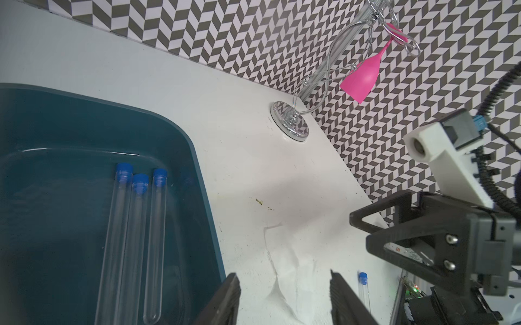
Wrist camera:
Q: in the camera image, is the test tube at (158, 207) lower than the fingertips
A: no
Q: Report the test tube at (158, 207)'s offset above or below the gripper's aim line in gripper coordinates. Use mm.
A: 53 down
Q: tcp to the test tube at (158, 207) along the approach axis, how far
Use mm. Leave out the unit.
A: 126
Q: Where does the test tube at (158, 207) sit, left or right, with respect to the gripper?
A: left
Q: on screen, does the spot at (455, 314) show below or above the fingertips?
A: below
